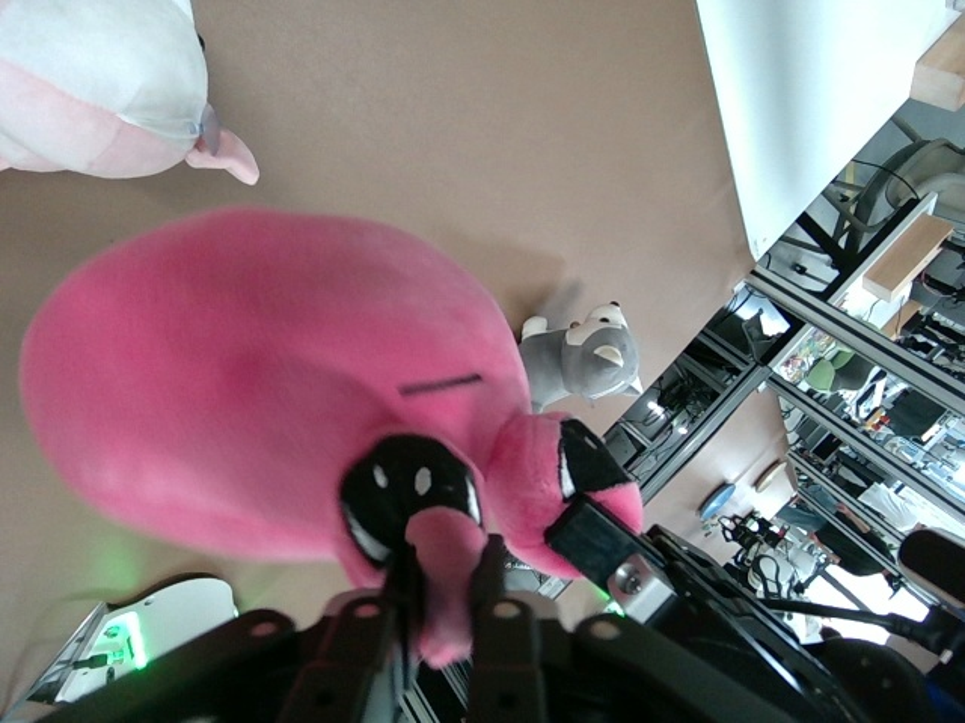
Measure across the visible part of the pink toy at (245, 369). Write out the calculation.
Real size ≈ 19.7 cm
Edge pixels: (62, 286), (559, 512)
Size in pixels = √((559 − 62)² + (512 − 286)²) = 546 px
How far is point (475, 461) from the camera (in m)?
0.204
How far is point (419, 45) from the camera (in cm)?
50.1
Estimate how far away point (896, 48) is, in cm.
99.8
